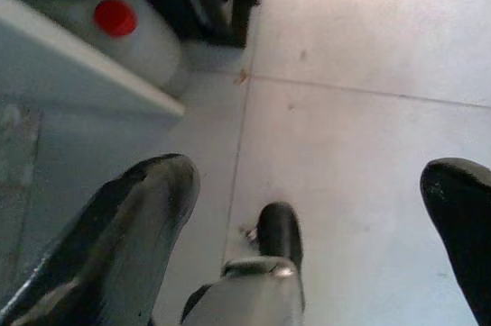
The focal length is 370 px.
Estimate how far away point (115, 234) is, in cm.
6.3
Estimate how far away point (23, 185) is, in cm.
64.3
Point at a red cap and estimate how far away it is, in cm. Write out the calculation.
Location: (115, 18)
Edge pixels: (103, 30), (128, 4)
Span in the image = √((128 - 103)² + (30 - 4)²) = 36 px
True span ≈ 4.3 cm
Depth = focal length × true span / span in the image = 370 × 4.3 / 36 = 44.2 cm
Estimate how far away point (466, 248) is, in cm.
8.3
